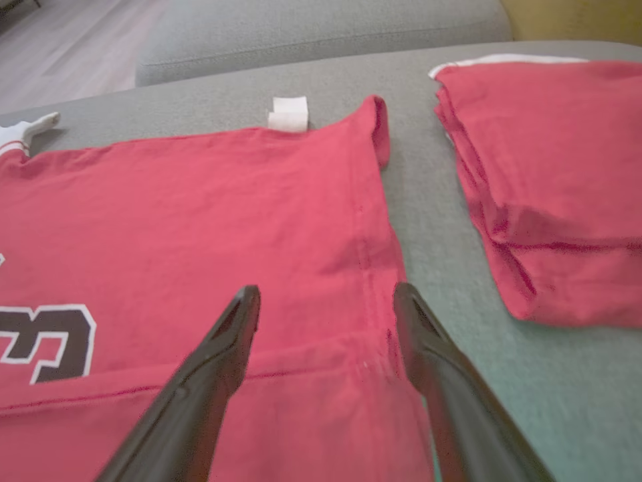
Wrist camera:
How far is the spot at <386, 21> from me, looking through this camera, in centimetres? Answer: 43.4 cm
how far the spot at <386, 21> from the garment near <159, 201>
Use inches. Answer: 15.4 in
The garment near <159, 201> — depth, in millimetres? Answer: 198 mm
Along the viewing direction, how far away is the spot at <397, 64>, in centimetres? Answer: 29.6 cm
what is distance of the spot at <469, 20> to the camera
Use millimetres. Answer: 431 mm
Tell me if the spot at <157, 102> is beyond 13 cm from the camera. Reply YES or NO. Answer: YES
